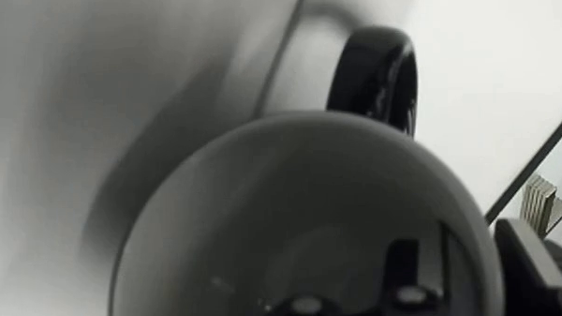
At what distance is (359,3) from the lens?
0.200 metres

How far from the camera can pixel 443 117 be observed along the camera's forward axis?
0.282 meters

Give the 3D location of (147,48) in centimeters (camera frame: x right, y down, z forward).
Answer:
(-2.9, -2.4, 15.8)

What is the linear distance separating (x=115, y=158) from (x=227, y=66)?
1.42 inches

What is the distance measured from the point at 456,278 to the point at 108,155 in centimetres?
8.6

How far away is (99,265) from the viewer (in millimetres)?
188

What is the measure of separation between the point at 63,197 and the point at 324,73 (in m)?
0.084

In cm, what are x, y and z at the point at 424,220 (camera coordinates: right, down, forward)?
(3.4, 1.5, 16.1)

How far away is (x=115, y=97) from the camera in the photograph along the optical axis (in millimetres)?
160

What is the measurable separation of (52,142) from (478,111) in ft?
0.669

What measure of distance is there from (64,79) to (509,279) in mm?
103

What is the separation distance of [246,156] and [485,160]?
0.708 ft

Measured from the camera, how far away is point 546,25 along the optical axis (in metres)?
0.302

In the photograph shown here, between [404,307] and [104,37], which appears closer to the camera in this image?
[404,307]

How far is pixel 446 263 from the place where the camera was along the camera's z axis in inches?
5.60

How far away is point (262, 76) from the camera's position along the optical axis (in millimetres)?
189

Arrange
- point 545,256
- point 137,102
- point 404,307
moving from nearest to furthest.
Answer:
point 404,307 → point 545,256 → point 137,102

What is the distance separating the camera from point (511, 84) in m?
0.313

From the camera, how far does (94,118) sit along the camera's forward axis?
0.159m

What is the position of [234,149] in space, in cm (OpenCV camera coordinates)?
(-1.0, -0.2, 16.1)

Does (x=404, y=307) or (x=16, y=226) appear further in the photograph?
(x=16, y=226)

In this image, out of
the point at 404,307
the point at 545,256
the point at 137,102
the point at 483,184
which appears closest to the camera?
the point at 404,307

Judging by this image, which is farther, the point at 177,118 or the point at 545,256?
the point at 177,118
